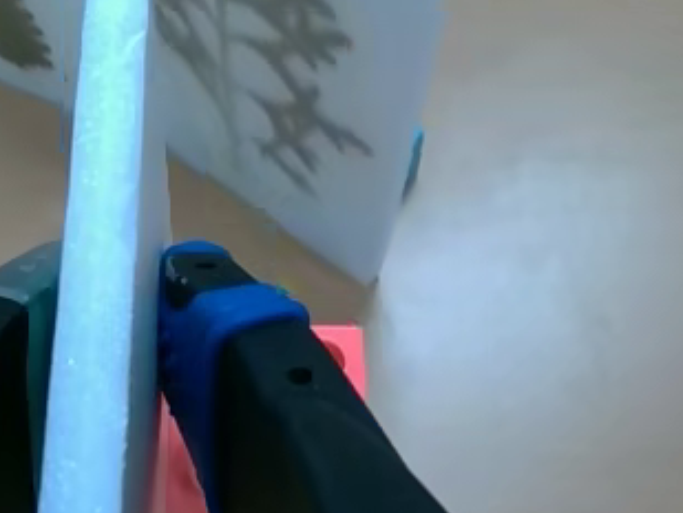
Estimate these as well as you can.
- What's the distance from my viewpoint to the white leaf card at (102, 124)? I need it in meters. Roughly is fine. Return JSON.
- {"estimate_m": 0.09}
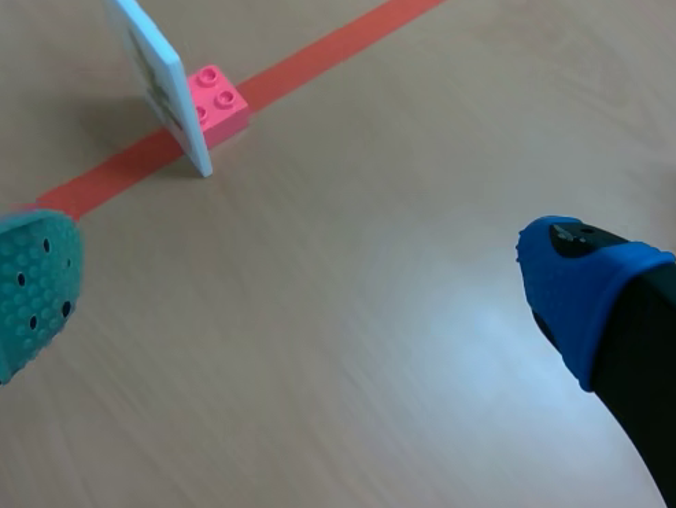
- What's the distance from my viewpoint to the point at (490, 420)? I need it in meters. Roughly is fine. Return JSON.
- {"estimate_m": 0.26}
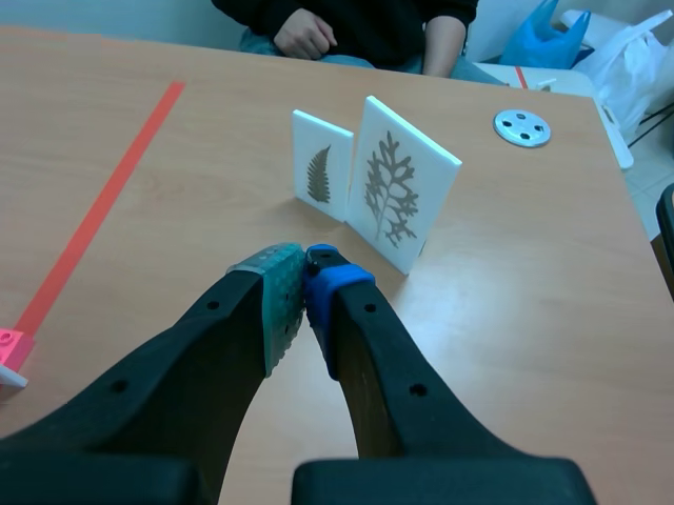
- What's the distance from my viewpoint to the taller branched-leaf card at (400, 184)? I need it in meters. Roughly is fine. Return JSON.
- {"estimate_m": 0.34}
